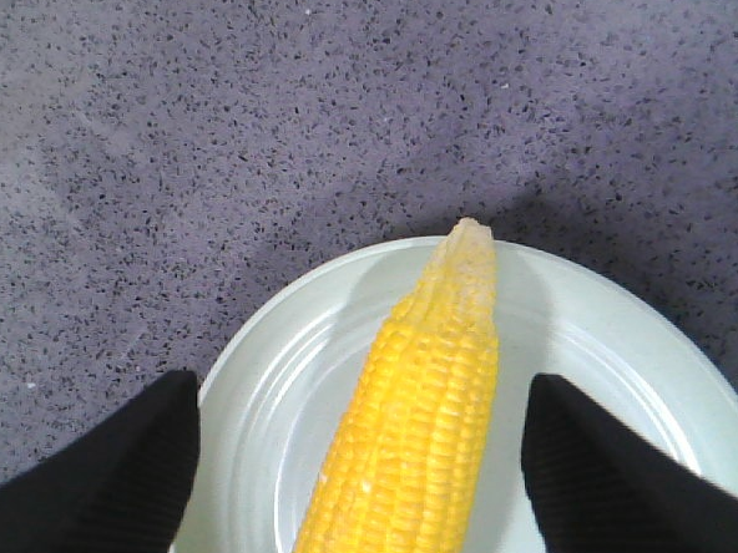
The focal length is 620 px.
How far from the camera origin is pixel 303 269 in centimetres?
24.1

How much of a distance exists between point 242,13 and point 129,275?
0.401 feet

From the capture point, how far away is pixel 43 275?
0.275 metres

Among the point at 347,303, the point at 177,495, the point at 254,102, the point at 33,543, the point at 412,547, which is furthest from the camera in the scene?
the point at 254,102

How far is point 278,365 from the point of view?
0.699ft

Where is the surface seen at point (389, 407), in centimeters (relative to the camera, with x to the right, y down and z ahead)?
(0.6, 3.7, 17.2)

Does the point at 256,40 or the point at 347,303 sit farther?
the point at 256,40

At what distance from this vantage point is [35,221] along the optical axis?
28.2cm

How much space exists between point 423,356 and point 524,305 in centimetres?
4.1

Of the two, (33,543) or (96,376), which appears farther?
(96,376)

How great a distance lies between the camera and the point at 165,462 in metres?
0.100

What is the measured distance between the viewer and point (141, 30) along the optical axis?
0.276m

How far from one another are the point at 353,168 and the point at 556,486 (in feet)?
0.525

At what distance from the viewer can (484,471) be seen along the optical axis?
209 millimetres

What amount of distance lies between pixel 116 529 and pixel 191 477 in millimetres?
31

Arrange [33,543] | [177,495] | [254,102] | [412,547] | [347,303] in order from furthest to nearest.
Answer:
[254,102] → [347,303] → [412,547] → [177,495] → [33,543]

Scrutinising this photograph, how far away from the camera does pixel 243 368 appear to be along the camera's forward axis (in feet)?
0.686

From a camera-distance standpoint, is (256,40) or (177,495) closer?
(177,495)

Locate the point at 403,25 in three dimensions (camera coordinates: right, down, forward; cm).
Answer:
(1.3, -9.8, 23.9)

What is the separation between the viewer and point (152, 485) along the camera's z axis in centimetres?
9.6

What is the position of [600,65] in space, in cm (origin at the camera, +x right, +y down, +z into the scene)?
(8.1, -7.4, 21.6)

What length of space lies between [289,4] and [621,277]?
0.170 metres
